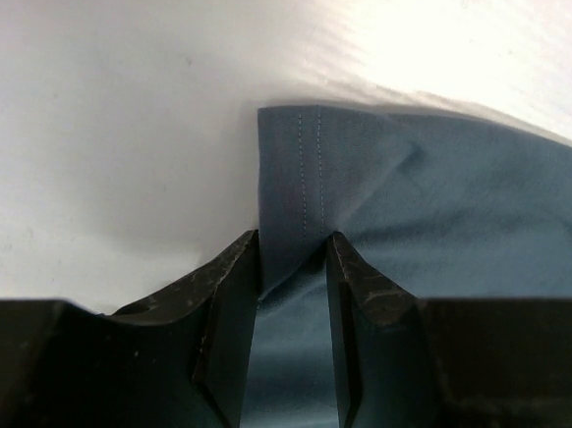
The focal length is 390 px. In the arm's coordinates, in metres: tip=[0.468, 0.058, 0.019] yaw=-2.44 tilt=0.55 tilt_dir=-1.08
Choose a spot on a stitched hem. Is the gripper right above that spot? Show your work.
Stitched hem: pixel (310, 173)
Where the gripper would land: (292, 239)
Offset right in the picture ≈ 0.006 m
Offset up in the picture ≈ 0.029 m
Picture right, in the arm's axes = (cos(yaw), sin(yaw)) = (cos(-2.44), sin(-2.44)) = (-0.764, -0.645)
Picture up, in the arm's axes = (-sin(yaw), cos(yaw)) = (0.645, -0.764)
Move = offset right * picture right + offset up * picture up = 0.006 * (-0.764, -0.645) + 0.029 * (0.645, -0.764) = (0.014, -0.026) m
Goal = tip + move = (0.468, 0.058) + (0.014, -0.026) = (0.482, 0.032) m
Length of the move = sqrt(0.014^2 + (-0.026)^2) = 0.030 m
Lined up (within 0.02 m)? 0.030 >= 0.02, so no
